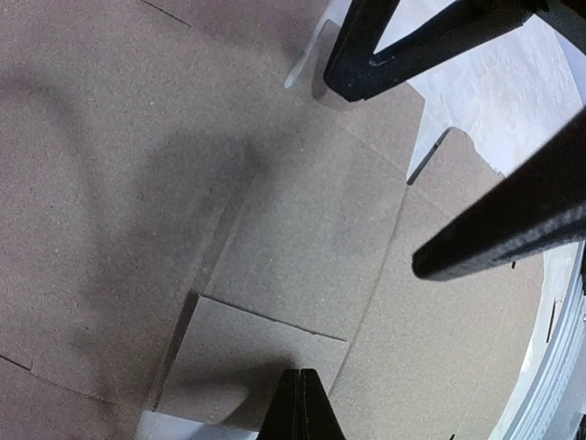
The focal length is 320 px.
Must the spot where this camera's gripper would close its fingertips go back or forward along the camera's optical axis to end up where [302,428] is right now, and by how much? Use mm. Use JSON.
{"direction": "back", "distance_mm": 28}

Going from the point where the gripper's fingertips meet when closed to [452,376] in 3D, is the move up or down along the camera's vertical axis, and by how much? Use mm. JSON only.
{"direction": "down", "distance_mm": 30}

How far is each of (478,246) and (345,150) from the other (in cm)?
7.4

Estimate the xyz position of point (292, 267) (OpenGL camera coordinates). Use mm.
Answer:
(0, -14, -99)

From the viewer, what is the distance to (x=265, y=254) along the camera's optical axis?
9.5 centimetres

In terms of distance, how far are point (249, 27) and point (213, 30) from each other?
1.3 cm

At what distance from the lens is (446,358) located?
0.138 metres

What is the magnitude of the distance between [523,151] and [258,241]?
0.200 m

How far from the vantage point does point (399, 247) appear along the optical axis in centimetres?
12.1

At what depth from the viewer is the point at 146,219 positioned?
78 millimetres

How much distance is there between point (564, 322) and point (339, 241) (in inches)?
12.37

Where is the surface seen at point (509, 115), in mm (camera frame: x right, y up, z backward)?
(144, 70, -175)

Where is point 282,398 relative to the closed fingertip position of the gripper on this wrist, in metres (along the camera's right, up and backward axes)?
(-0.004, 0.005, 0.019)

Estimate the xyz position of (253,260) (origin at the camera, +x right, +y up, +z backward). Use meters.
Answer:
(-0.012, -0.012, -0.093)

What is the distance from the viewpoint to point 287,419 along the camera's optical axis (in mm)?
66

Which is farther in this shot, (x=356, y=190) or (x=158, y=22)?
(x=356, y=190)

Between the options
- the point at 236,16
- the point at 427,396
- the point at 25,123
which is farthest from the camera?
the point at 427,396

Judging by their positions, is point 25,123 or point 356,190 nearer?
point 25,123

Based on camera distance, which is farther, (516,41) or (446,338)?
(516,41)

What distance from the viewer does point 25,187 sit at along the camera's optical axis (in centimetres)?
6.3

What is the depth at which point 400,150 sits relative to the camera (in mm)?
122

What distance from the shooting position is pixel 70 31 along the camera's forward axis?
0.066 m

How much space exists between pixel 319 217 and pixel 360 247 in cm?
2.0

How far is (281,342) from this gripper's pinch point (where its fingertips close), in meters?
0.014

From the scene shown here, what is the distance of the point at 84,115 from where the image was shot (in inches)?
2.75

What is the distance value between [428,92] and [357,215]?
75mm

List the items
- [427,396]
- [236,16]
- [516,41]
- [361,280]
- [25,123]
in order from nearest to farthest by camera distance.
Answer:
[25,123], [236,16], [361,280], [427,396], [516,41]
